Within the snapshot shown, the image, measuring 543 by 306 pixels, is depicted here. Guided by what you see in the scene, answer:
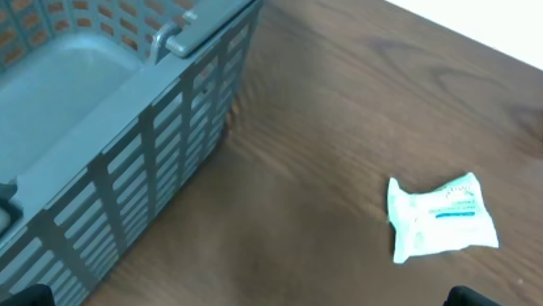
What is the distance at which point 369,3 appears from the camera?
2.110 feet

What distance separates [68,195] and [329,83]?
412 mm

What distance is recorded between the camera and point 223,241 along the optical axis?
42.6cm

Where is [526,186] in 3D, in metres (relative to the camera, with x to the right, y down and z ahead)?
(0.303, 0.040, 0.521)

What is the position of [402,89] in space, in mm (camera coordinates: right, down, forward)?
(169, -82, 566)

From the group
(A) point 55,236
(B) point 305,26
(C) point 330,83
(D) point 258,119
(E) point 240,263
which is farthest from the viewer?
(B) point 305,26

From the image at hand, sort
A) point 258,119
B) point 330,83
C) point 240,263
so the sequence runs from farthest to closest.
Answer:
point 330,83, point 258,119, point 240,263

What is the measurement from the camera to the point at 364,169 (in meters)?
0.50

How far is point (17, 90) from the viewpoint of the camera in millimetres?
447

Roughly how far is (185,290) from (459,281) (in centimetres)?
28.1

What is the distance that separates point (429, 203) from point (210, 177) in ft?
0.76

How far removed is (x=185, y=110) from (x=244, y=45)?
0.07 metres

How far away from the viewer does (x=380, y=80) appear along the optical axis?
568 mm

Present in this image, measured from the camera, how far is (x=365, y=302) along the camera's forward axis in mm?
420

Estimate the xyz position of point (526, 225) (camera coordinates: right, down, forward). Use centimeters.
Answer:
(28.8, 8.2, 49.4)

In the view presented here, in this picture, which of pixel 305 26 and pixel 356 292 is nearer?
pixel 356 292

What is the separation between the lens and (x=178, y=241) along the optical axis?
16.45 inches

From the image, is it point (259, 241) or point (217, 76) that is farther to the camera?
point (259, 241)

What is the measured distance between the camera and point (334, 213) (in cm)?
46.1

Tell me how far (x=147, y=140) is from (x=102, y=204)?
0.05 m

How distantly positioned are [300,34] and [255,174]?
22.7cm

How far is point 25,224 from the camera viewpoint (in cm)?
14.1

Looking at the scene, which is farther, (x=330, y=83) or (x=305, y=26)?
(x=305, y=26)
